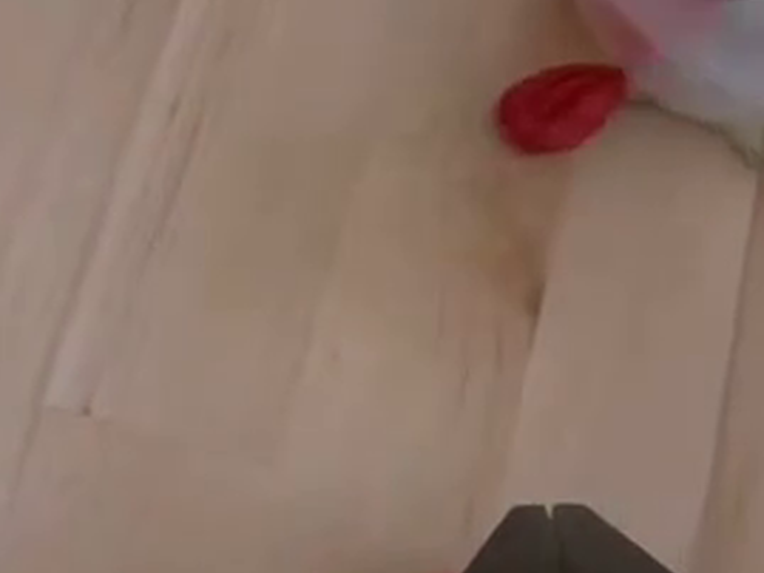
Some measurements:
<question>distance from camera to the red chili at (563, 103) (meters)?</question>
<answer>0.204 m</answer>
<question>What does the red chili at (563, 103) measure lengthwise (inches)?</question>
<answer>1.1 in</answer>
